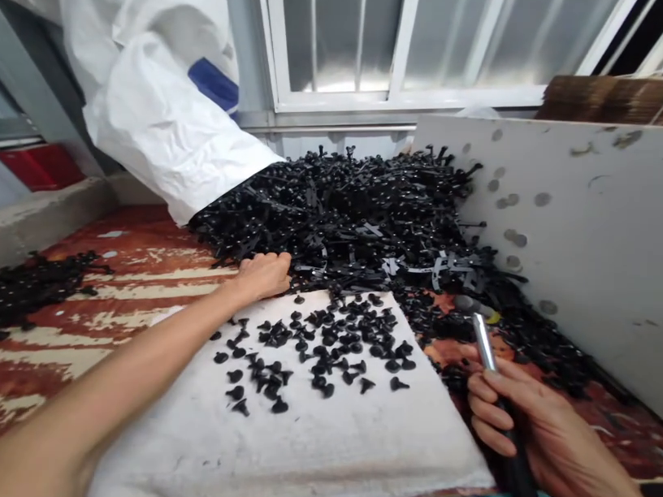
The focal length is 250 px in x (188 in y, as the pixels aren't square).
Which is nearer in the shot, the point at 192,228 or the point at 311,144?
the point at 192,228

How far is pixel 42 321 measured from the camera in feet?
1.173

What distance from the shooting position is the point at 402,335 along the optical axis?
32.9 centimetres

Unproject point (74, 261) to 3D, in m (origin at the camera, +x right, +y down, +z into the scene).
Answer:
(-0.521, 0.034, 0.469)

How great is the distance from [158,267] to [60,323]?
0.577 ft

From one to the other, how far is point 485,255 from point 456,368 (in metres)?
0.250

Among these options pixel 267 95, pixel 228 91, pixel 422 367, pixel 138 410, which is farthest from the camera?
pixel 267 95

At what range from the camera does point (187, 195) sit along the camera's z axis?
431 millimetres

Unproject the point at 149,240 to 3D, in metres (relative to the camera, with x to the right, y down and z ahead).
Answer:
(-0.446, -0.027, 0.579)

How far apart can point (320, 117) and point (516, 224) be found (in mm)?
683

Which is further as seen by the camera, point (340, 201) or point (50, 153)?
point (50, 153)

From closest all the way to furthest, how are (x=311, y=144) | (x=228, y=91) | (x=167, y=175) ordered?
(x=167, y=175) < (x=228, y=91) < (x=311, y=144)

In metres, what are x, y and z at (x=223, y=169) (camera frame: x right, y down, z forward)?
(-0.197, -0.191, 0.441)

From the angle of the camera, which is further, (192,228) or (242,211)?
(192,228)

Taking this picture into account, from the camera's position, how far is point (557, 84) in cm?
59.9

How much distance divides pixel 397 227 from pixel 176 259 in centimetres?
45.2

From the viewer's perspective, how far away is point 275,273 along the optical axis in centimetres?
34.6

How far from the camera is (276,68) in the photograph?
2.180 feet

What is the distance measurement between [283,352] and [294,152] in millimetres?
808

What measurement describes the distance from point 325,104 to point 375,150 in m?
0.249

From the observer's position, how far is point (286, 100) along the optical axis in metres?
0.715

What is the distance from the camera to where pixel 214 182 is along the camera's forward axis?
436mm

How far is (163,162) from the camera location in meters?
0.402
